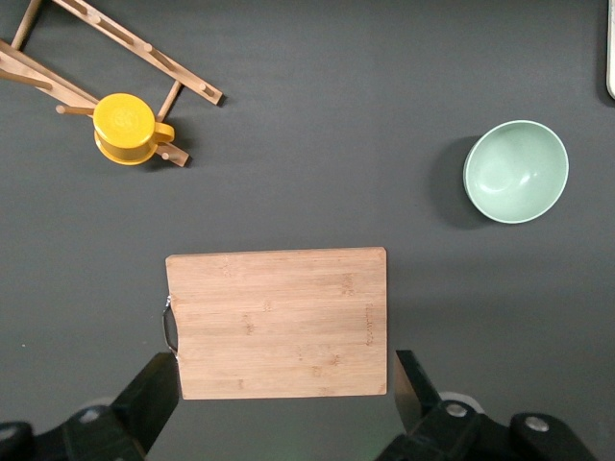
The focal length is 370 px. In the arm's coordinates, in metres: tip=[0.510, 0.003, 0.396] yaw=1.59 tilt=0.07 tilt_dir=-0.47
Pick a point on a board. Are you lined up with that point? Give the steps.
Board: at (280, 322)
Going straight down, the gripper lands at: (312, 236)
Error right in the picture ~ -0.052 m
Error up in the picture ~ -0.132 m
Picture right, in the arm's axes = (cos(yaw), sin(yaw)) = (cos(1.59), sin(1.59)) = (-0.019, 1.000)
Picture up, in the arm's axes = (-sin(yaw), cos(yaw)) = (-1.000, -0.019)
Move = error right * picture right + error up * picture up = -0.052 * (-0.019, 1.000) + (-0.132) * (-1.000, -0.019) = (0.133, -0.049) m
New position = tip + move = (0.510, 0.003) + (0.133, -0.049) = (0.643, -0.046) m
Length of the move = sqrt(0.133**2 + (-0.049)**2) = 0.142 m
Lined up (within 0.02 m)? 0.142 >= 0.02, so no
